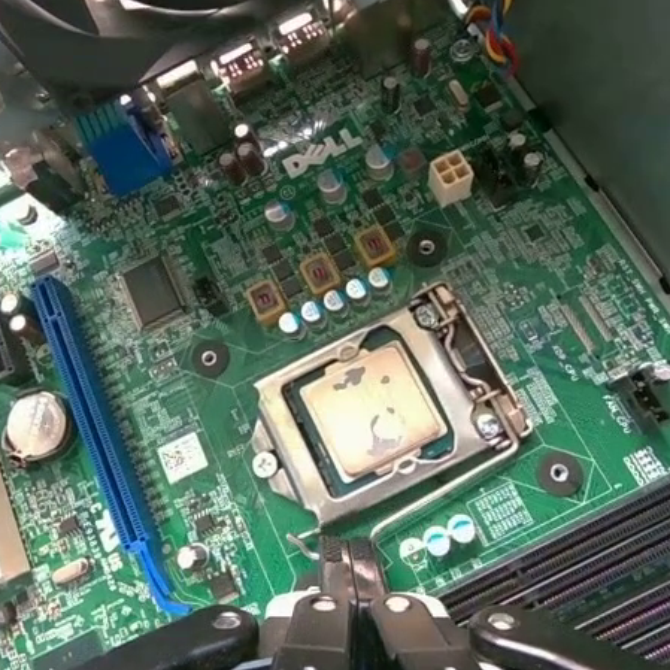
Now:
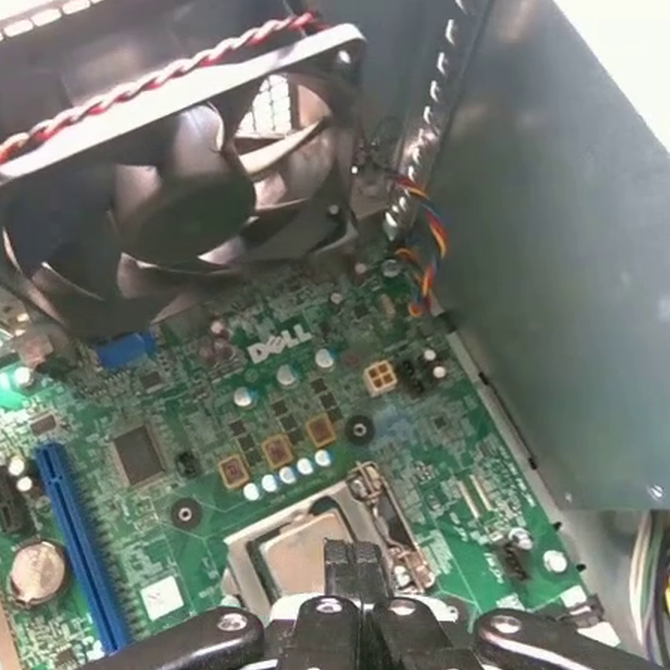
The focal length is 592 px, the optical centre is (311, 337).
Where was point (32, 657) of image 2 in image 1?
[32, 526]
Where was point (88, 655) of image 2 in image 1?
[97, 526]
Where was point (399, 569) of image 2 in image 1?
[482, 418]
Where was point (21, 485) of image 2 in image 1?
[14, 325]
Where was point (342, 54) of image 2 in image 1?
out of view
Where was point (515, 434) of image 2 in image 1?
[640, 248]
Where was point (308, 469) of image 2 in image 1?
[359, 291]
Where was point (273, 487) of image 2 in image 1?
[316, 316]
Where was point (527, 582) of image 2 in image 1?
[667, 428]
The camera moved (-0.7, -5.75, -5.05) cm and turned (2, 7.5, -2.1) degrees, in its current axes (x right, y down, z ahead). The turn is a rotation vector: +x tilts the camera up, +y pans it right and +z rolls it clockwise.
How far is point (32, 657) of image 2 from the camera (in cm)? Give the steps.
Same point in image 1: (32, 526)
Lens distortion: small
With the camera's turn undone = (32, 526) rotated by (-2, -7.5, 2.1) degrees = (-82, 552)
Parallax in x = -82 - 32 = -114 px
Pixels from centre = -82 - 311 = -393 px
Depth = (focal length * move right - pixels from centre * move ahead) / parallax = (592 * (-0.7) - (-393) * (-5.05)) / (-114) = (-414.4 - 1984.65) / (-114) = -2399.05 / (-114) = 21.0 cm
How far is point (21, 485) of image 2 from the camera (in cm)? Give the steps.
Same point in image 1: (14, 325)
Lens distortion: small
With the camera's turn undone = (14, 325) rotated by (-2, -7.5, 2.1) degrees = (-90, 332)
Parallax in y = 332 - 485 = -153 px
Pixels from centre = 332 - 337 = -5 px
Depth = (focal length * move down - pixels from centre * move ahead) / parallax = (592 * (-5.75) - (-5) * (-5.05)) / (-153) = (-3404 - 25.25) / (-153) = -3429.25 / (-153) = 22.4 cm
